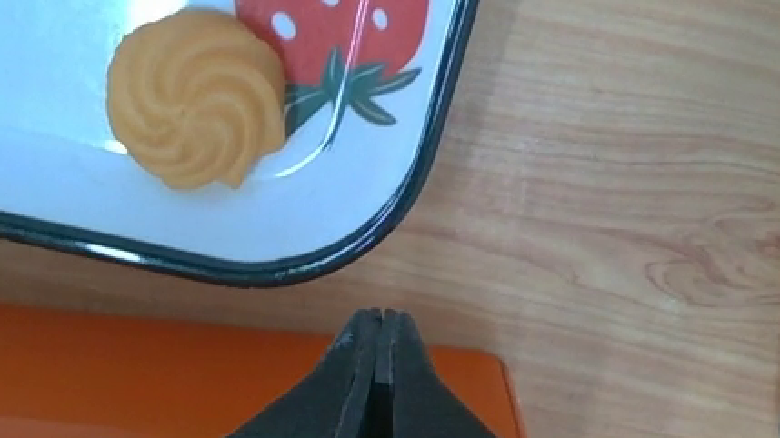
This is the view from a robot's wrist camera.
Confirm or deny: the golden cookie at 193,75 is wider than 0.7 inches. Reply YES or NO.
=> YES
